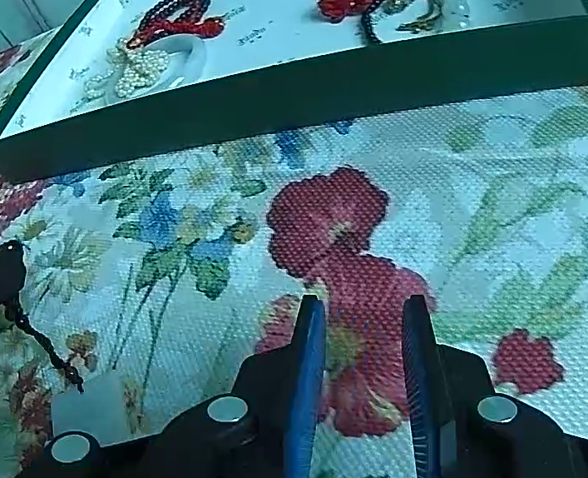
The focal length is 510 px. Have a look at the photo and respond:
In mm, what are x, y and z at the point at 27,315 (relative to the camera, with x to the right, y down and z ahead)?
(-129, 39, 222)

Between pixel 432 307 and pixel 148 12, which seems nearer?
pixel 432 307

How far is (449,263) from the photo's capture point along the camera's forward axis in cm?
16.2

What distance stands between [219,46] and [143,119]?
93mm

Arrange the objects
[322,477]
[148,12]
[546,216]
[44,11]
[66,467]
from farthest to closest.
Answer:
[44,11]
[148,12]
[546,216]
[322,477]
[66,467]

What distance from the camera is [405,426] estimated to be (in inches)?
5.40

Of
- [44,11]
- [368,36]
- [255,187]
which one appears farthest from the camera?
[44,11]

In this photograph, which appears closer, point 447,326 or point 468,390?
point 468,390

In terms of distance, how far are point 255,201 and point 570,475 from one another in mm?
166

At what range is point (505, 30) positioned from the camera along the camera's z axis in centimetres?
16.8

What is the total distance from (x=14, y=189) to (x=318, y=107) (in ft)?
0.678

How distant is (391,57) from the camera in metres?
0.187

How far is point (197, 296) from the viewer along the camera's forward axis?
0.192 metres

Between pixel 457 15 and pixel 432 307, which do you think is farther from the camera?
pixel 457 15

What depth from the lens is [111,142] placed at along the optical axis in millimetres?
248

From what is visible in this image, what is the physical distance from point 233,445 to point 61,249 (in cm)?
19.5

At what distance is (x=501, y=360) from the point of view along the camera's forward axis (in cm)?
13.7

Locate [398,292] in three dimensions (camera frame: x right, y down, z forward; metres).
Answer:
(0.034, 0.018, 0.163)

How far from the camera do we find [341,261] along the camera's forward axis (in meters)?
0.178

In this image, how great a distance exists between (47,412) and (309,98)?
171mm

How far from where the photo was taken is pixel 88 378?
186 mm

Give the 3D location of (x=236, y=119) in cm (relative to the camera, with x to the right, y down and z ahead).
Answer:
(-2.6, -5.3, 22.6)

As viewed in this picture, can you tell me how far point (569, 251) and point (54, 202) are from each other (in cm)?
25.3
